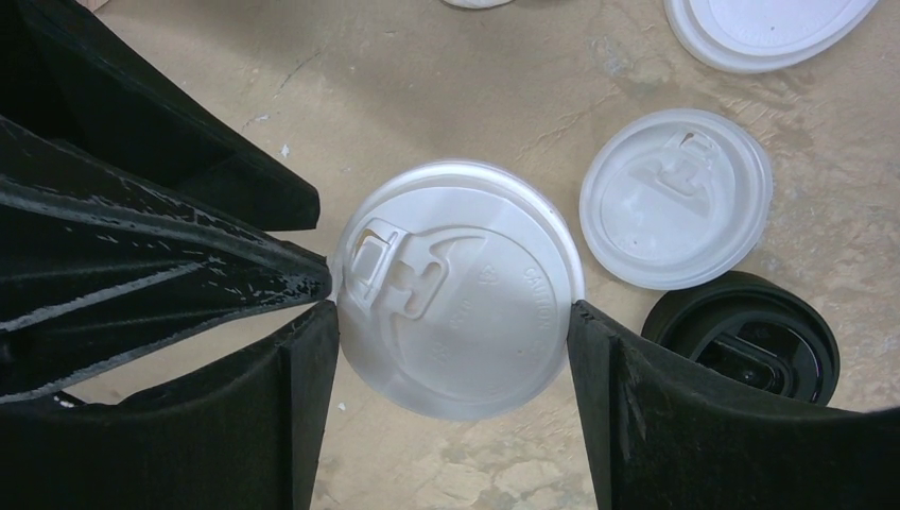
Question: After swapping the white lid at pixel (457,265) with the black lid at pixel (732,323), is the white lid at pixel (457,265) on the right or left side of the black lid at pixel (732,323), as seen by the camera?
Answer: Right

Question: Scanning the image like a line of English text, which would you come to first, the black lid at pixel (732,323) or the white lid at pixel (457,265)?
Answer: The white lid

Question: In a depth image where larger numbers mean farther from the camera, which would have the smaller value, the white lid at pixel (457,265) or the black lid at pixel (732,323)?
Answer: The white lid

